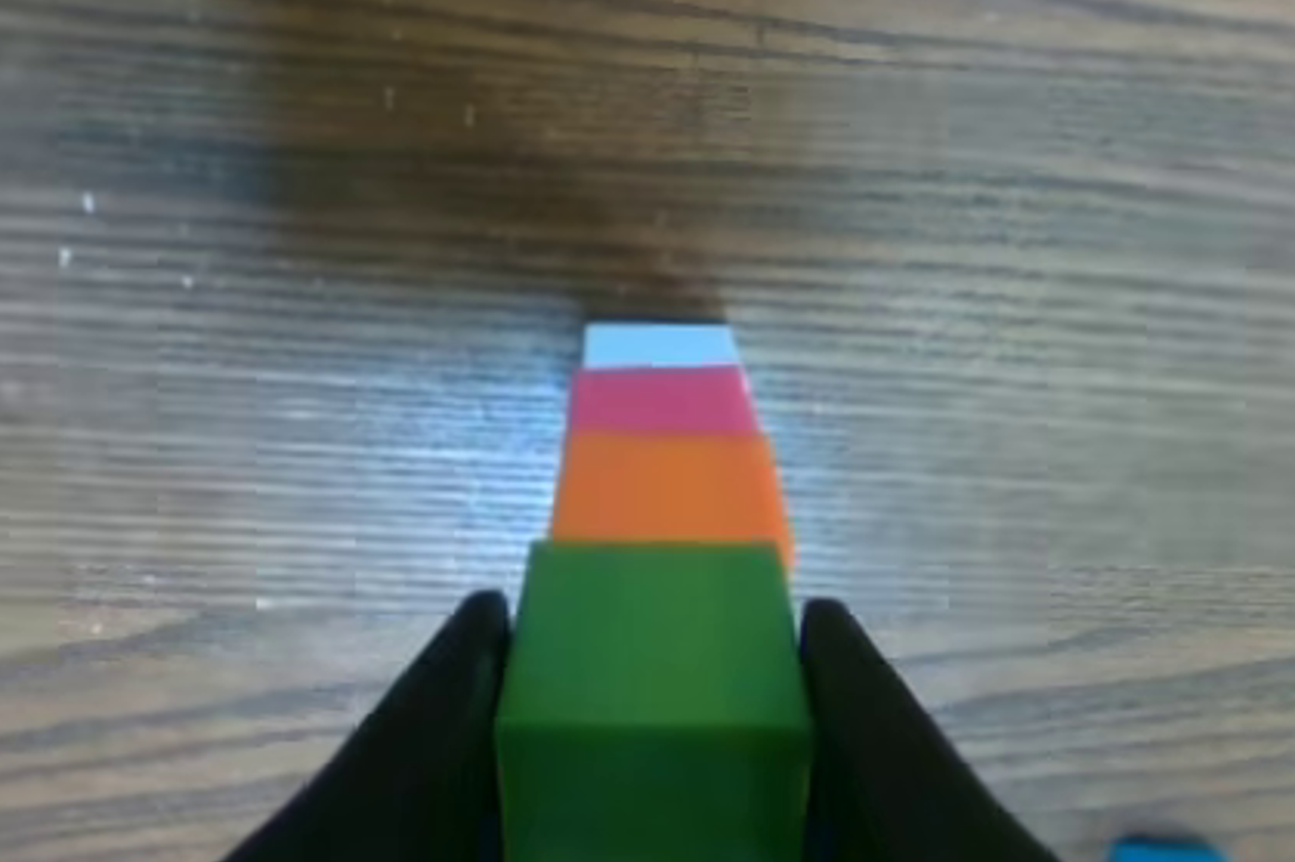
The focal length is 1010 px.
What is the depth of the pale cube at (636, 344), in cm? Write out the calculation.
Physical size ~ 2.6 cm
Edge pixels: (582, 344), (734, 344)
Size in pixels = 734 - 582 = 152 px
Distance from the camera = focal length * physical size / size in pixels = 1010 * 2.6 / 152 = 17.3 cm
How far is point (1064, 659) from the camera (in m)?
0.21
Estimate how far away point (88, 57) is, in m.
0.16
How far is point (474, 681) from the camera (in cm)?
8.3
